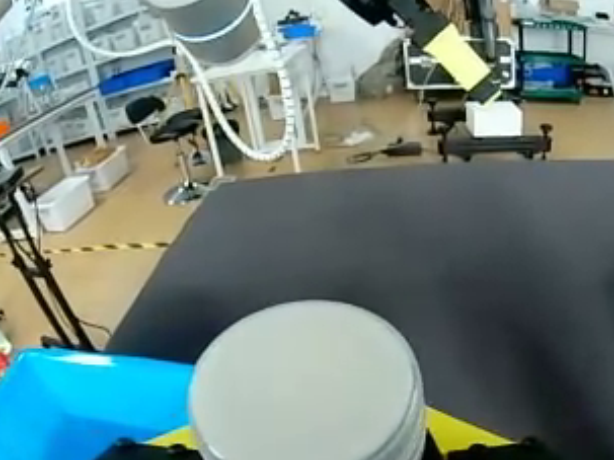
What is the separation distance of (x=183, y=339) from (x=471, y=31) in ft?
7.947

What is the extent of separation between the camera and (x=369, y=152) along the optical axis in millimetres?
2699

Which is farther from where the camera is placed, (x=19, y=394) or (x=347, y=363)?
(x=19, y=394)

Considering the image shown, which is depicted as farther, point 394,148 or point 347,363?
point 394,148

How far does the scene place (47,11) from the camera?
375.1cm

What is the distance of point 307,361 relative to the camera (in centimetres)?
7.5

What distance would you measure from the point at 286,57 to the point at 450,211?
5.919 feet

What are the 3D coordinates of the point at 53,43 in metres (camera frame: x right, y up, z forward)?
(-2.905, 2.143, 3.921)

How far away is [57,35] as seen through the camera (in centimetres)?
387.4

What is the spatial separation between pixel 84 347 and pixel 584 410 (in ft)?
4.950

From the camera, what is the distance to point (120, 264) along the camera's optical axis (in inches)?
79.67

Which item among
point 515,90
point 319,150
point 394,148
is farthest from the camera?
point 515,90

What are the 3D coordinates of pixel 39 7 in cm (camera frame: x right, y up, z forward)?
(-313.3, 260.5, 374.8)

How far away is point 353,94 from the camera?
3.876 metres

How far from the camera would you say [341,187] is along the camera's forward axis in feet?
1.862

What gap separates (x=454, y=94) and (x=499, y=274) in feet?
10.837

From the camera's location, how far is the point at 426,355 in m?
0.307
